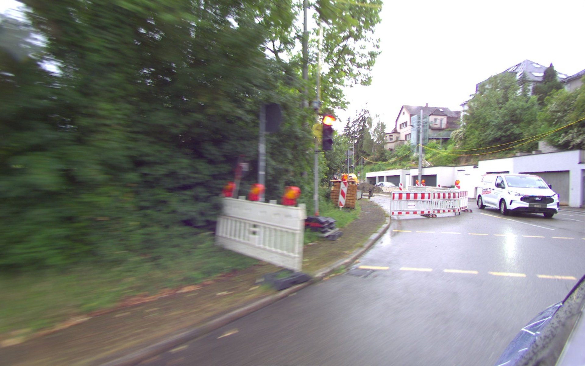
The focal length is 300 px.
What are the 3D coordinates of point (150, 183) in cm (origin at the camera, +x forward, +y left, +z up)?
(500, 229, -6)

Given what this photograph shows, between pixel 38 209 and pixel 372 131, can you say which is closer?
pixel 38 209

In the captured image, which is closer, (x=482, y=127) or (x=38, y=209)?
(x=38, y=209)

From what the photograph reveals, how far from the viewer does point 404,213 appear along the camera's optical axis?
12.3m

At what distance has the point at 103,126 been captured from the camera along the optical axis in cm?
450

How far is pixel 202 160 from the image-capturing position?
5.59 metres

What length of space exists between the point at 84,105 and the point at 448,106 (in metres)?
76.1

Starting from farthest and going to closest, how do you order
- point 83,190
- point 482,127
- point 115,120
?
point 482,127 → point 115,120 → point 83,190

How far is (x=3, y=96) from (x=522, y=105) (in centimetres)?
4526

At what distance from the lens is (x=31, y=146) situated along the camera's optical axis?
4.04 meters

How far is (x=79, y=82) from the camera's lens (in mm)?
4472

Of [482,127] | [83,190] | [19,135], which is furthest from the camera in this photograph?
[482,127]

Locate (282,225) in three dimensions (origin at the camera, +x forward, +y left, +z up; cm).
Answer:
(756, 16, -111)

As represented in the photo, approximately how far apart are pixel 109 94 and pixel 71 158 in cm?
112

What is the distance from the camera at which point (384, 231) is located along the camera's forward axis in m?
8.68

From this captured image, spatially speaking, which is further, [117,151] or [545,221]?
[545,221]

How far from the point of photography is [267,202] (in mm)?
5057

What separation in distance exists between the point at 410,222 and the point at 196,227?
775 cm

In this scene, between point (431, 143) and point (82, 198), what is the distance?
56489 mm

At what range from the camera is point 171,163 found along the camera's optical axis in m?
4.84

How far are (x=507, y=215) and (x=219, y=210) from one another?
1371 cm

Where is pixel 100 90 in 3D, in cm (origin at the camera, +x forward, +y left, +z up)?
(449, 279, 127)

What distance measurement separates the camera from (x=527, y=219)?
12.3m
